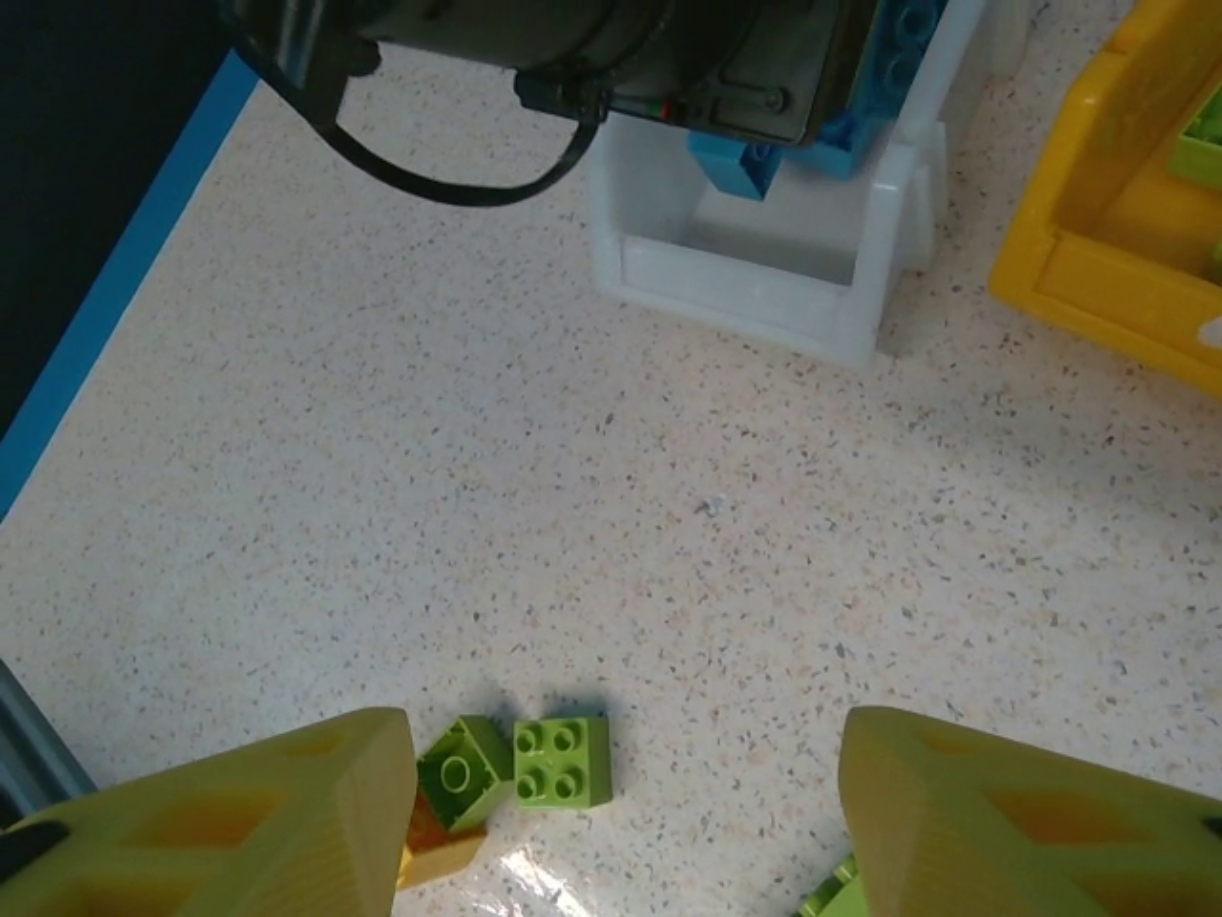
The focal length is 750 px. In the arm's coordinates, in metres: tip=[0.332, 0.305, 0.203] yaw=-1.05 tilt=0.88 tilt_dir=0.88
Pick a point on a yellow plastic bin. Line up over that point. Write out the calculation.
Yellow plastic bin: at (1110, 287)
Going straight down, the gripper lands at: (841, 737)
Error right in the picture: about 0.098 m
Error up in the picture: about 0.127 m
Picture right, in the arm's axes = (cos(yaw), sin(yaw)) = (cos(-1.05), sin(-1.05)) = (0.498, -0.867)
Picture up, in the arm's axes = (-sin(yaw), cos(yaw)) = (0.867, 0.498)
Move = error right * picture right + error up * picture up = 0.098 * (0.498, -0.867) + 0.127 * (0.867, 0.498) = (0.159, -0.022) m
New position = tip + move = (0.332, 0.305) + (0.159, -0.022) = (0.491, 0.283) m
Length of the move = sqrt(0.159^2 + (-0.022)^2) = 0.161 m
Lined up before the move (within 0.02 m)? 0.161 >= 0.02, so no
